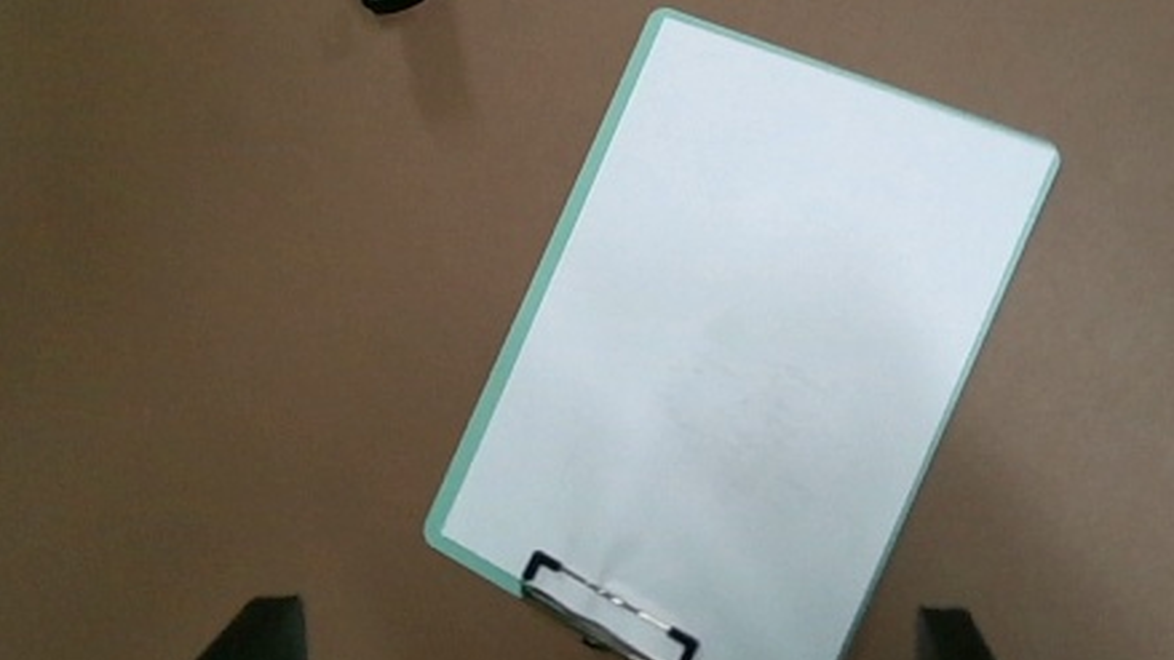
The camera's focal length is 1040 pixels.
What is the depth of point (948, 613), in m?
0.14
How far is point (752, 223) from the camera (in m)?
0.52
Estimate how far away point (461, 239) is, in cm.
56.7
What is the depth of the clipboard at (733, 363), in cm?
50.9
